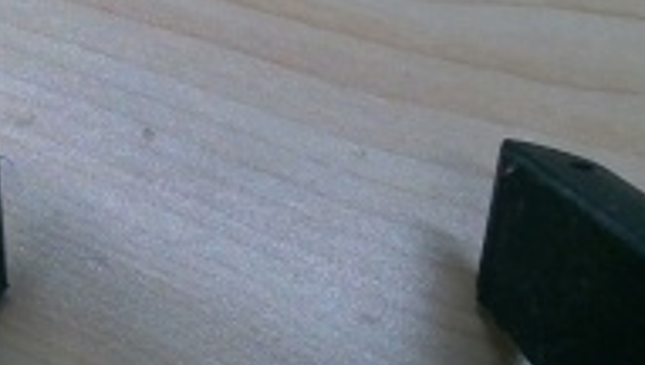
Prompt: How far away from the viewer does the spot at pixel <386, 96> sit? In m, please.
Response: 0.121 m

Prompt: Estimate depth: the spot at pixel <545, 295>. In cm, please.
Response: 8.6 cm

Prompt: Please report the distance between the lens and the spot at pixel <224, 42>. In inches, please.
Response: 4.8 in

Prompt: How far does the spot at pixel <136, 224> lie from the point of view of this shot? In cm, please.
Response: 10.4 cm

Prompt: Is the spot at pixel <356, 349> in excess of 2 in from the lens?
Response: yes

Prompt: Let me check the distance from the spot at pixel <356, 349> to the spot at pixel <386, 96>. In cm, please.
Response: 4.2 cm

